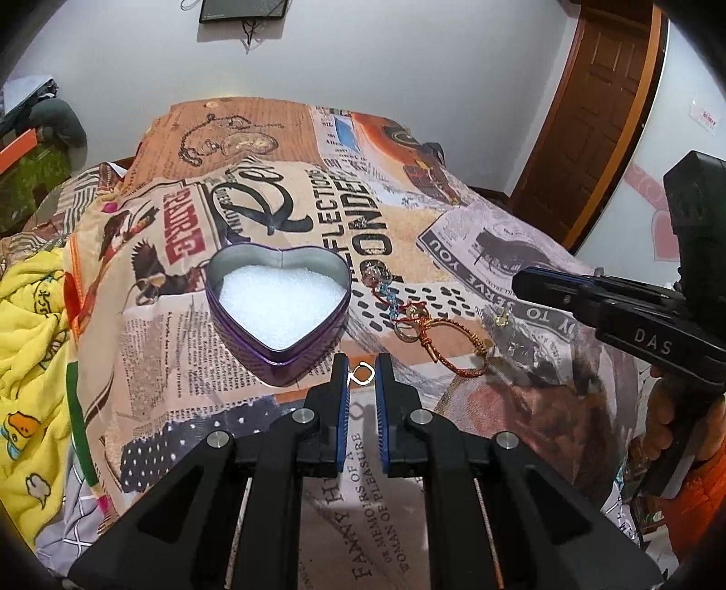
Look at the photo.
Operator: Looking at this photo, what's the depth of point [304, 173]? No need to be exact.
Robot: 13 inches
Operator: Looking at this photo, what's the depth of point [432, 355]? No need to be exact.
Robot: 8 inches
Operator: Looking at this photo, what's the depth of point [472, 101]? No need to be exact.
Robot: 55 inches
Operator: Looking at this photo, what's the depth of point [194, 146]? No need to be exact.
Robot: 18 inches
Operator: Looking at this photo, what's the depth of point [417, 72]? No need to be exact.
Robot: 47 inches
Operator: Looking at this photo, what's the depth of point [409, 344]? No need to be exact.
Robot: 8 inches
